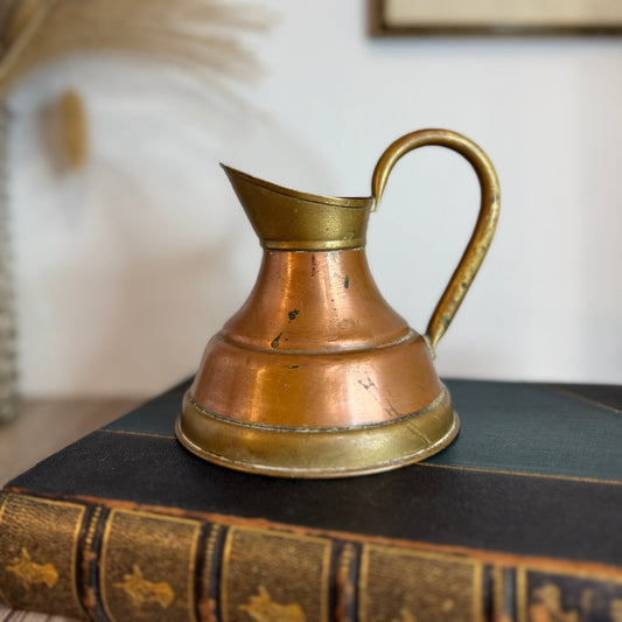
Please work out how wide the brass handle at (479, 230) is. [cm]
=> 4.8
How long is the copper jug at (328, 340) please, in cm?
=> 14.0
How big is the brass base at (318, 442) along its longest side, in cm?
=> 9.7
